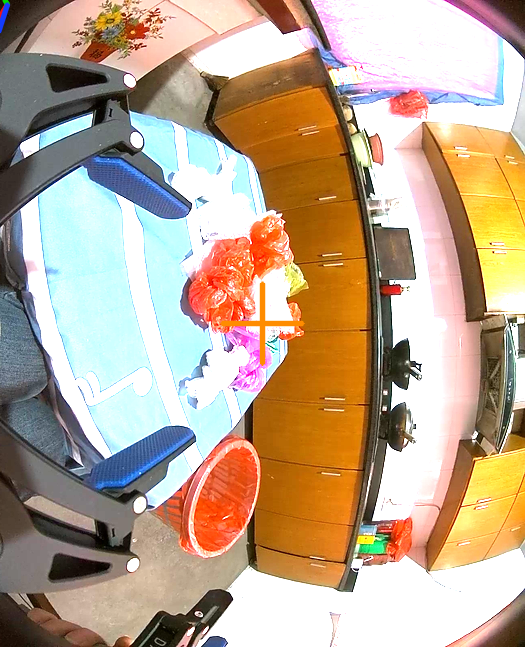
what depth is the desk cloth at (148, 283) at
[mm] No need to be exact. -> 289 mm or so.
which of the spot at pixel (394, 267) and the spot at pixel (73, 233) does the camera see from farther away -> It would be the spot at pixel (394, 267).
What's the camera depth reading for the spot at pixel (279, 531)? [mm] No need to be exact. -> 1216 mm, roughly.
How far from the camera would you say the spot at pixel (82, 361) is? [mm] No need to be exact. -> The depth is 205 mm.
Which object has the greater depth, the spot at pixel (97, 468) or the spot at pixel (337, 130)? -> I think the spot at pixel (337, 130).
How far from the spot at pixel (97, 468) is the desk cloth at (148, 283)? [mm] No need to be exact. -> About 263 mm apart.
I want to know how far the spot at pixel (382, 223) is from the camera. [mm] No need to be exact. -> Looks like 1666 mm.
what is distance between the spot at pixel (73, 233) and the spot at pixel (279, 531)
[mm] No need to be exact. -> My estimate is 1816 mm.
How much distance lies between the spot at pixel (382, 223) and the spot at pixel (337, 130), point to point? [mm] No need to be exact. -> It's about 835 mm.
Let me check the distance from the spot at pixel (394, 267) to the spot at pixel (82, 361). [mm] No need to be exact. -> 1858 mm
